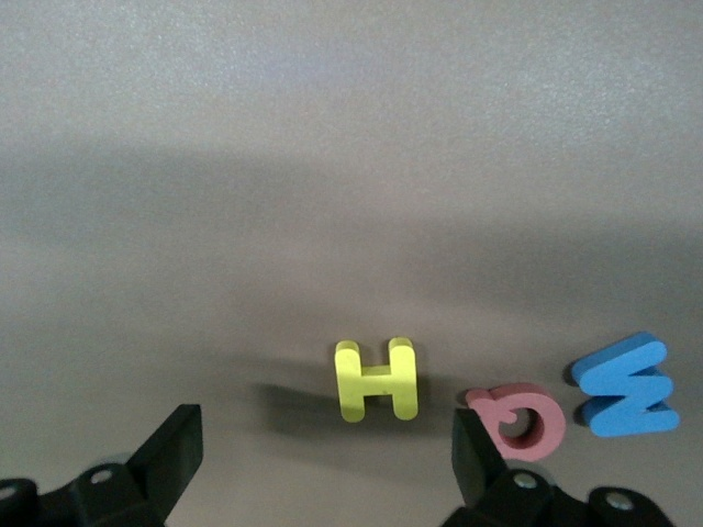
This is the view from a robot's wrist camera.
From which side should air be blown at the pink letter at pixel (494, 405) to move it toward the photo's middle, right or left?
right
Placing a thin print of this photo face up on a lightbox and looking down, which side would the pink letter at pixel (494, 405) appear on: right or left?
right
